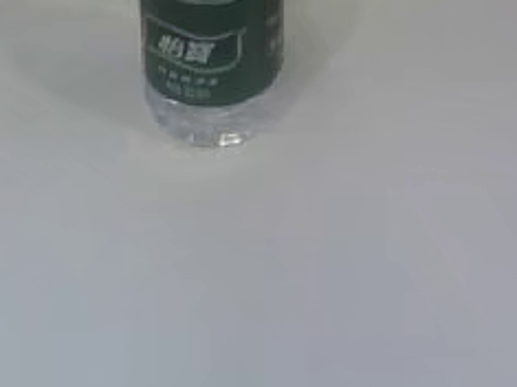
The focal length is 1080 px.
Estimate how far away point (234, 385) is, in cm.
39.6
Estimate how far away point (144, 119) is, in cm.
48.7
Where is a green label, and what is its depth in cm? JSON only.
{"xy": [207, 56], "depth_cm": 42.8}
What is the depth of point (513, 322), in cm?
40.4
